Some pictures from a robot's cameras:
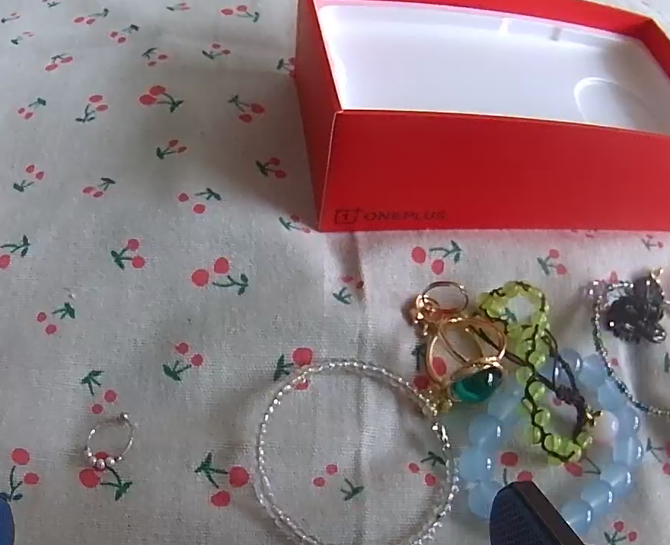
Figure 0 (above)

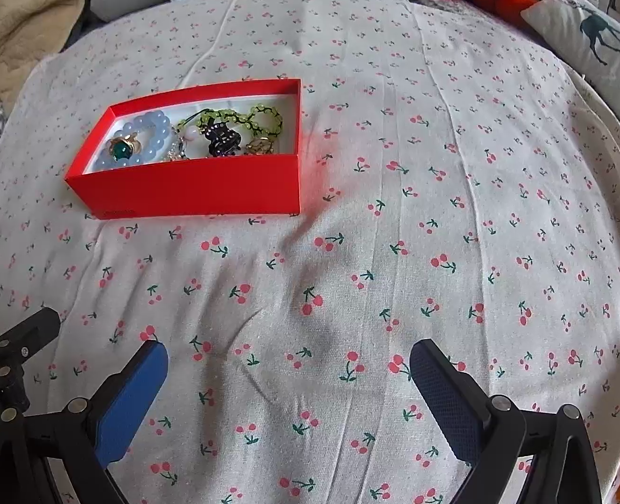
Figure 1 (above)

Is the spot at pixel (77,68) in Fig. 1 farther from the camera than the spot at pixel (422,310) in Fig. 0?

Yes.

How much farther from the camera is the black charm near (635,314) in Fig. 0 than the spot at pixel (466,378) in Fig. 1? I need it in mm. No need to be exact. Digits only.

121

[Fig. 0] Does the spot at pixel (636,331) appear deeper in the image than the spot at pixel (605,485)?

Yes.

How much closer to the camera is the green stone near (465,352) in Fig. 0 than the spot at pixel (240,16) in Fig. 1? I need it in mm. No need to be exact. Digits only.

149

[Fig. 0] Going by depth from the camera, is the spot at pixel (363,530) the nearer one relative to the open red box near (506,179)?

Yes.

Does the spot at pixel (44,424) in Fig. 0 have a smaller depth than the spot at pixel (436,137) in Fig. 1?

Yes.

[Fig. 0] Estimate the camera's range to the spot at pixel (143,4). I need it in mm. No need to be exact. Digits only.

262

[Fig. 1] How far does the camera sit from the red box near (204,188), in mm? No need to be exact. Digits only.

179

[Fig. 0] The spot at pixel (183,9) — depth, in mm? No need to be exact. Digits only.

259

